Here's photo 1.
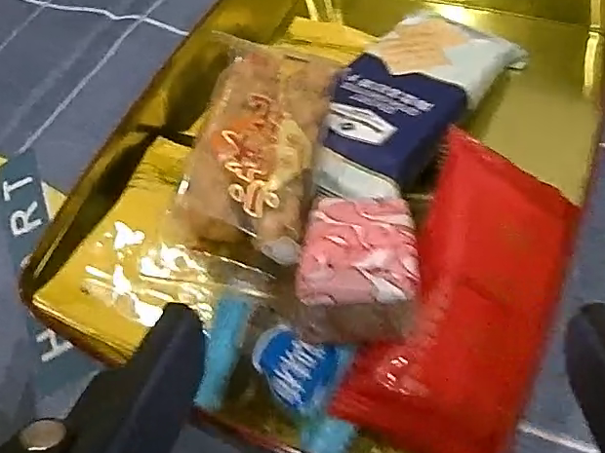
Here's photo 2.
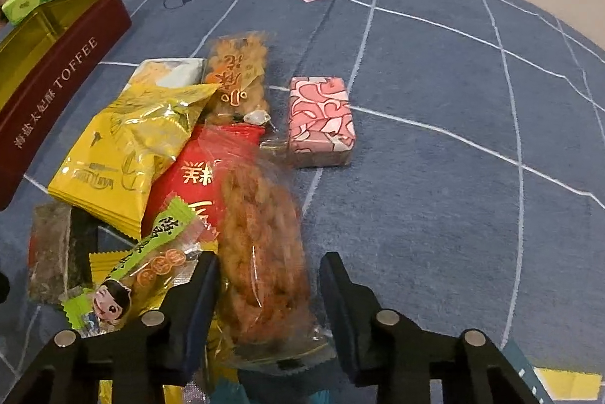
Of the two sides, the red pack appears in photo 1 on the right.
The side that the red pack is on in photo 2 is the left.
